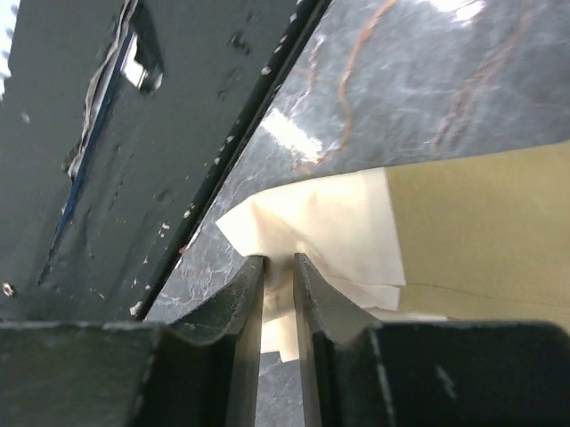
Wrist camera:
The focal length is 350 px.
[request] how much behind the surface at (x=341, y=24) is the surface at (x=103, y=104)
Measure in centimeters. Number only.
[reply] 3.4
[request] depth of the surface at (x=563, y=299)
Measure in centimeters. Number only.
[reply] 12.5
[request] distance camera the surface at (x=461, y=20)
Measure in centimeters. Number only.
[reply] 11.8
[request] The surface at (x=226, y=330) and the surface at (x=240, y=290): distance, in centimeters? Number only.
[reply] 2.9
[request] Using depth, how far is the surface at (x=341, y=24) from the surface at (x=461, y=20), in centimeters? Number only.
[reply] 4.1
